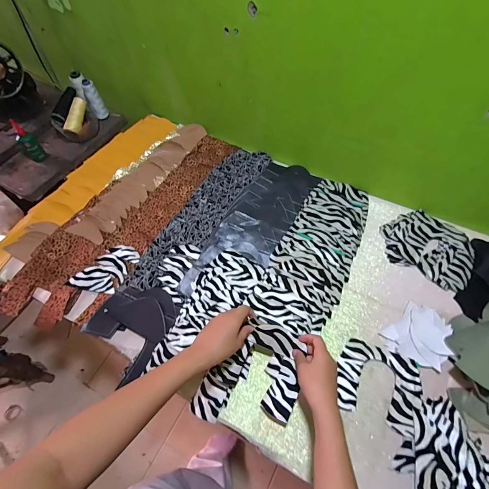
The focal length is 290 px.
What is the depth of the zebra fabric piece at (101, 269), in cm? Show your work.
Edge pixels: (80, 290), (134, 248)
Real size ≈ 14.9 cm
Apparent size = √((134 − 80)² + (290 − 248)²) = 68 px
Depth = focal length × real size ÷ apparent size = 290 × 14.9 ÷ 68 = 63.5 cm
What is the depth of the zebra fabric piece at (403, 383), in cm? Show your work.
Edge pixels: (337, 367), (422, 404)
Real size ≈ 16.2 cm
Apparent size = √((422 − 337)² + (404 − 367)²) = 93 px
Depth = focal length × real size ÷ apparent size = 290 × 16.2 ÷ 93 = 50.5 cm
